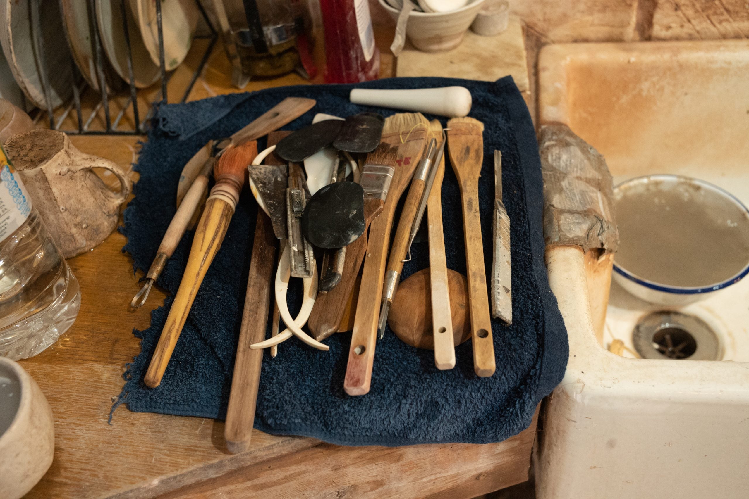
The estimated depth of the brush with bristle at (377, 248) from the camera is 672 mm.
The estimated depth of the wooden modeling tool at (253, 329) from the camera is 650 mm.
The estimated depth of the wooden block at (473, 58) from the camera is 944 mm.
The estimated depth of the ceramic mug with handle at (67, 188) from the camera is 695 mm.
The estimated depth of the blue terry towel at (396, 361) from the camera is 646 mm.
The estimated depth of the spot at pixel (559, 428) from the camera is 670 mm.
